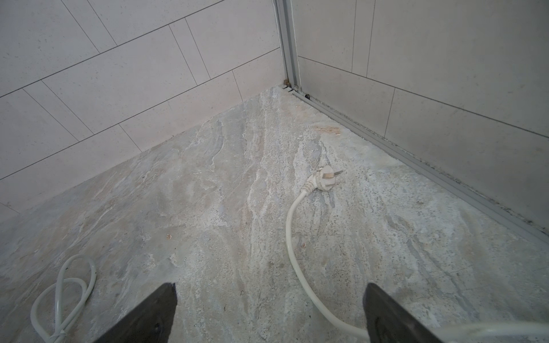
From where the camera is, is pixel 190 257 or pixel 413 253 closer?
pixel 413 253

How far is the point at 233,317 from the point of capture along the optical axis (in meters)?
0.200

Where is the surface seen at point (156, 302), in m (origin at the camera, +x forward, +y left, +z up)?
(0.078, 0.044, -0.045)

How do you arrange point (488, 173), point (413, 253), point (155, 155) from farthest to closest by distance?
1. point (155, 155)
2. point (488, 173)
3. point (413, 253)

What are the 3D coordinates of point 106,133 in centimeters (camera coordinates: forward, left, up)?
(47.6, 39.1, 11.9)

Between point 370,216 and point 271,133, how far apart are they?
23.9cm

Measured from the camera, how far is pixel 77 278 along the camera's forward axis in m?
0.281

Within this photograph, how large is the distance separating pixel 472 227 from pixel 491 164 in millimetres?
100

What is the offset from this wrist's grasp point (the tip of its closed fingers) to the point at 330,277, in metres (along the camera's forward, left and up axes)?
(0.104, -0.069, -0.039)

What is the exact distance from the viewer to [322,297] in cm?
18.9

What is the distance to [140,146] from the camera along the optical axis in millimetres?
522

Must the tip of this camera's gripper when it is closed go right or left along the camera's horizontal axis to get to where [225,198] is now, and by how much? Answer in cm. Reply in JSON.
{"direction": "left", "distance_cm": 6.2}

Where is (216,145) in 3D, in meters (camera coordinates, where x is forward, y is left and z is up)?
(0.423, 0.107, 0.080)

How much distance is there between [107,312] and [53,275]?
0.515 ft

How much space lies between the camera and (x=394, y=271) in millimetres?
187

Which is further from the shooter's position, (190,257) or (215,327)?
(190,257)

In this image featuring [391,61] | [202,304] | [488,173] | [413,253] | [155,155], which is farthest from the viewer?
[155,155]

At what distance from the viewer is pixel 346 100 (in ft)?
1.368

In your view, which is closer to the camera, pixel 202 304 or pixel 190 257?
pixel 202 304

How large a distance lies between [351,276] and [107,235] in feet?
1.265

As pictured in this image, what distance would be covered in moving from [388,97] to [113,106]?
578 millimetres

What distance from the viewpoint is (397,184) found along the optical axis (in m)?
0.245

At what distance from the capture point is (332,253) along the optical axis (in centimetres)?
21.3

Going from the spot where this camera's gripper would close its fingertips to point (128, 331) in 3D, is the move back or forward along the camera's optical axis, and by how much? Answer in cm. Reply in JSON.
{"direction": "back", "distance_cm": 3.1}

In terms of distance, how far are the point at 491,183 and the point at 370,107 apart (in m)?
0.201

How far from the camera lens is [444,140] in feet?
0.883

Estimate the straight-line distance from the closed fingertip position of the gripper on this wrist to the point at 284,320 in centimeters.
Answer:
11.9
